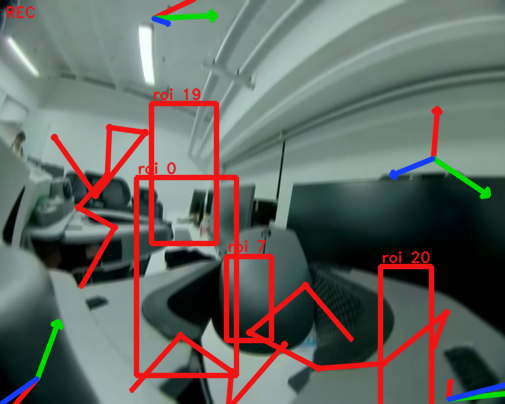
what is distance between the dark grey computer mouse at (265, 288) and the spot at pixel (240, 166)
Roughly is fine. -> 2.0 m
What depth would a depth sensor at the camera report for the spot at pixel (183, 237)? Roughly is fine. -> 1.1 m
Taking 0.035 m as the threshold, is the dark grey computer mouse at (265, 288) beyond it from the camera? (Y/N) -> Y
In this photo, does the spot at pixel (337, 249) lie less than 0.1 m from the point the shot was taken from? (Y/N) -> N
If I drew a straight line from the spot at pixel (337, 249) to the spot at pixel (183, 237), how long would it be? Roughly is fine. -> 1.2 m
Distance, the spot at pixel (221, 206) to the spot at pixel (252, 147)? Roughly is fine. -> 1.1 m
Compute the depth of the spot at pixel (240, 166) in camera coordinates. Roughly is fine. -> 2.0 m
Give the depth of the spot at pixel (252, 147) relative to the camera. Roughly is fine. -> 1.6 m
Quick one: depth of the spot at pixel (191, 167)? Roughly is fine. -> 3.0 m
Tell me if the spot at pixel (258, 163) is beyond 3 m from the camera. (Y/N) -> N
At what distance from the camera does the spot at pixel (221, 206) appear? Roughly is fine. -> 0.7 m
